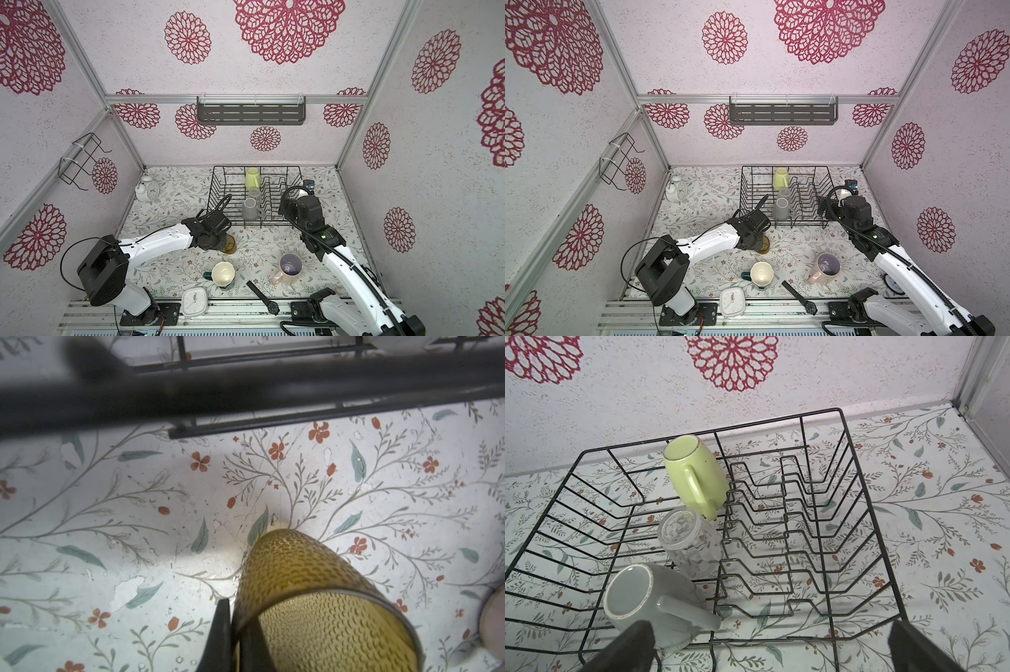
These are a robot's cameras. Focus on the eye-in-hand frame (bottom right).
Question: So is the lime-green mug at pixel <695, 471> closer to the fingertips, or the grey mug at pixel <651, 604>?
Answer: The grey mug.

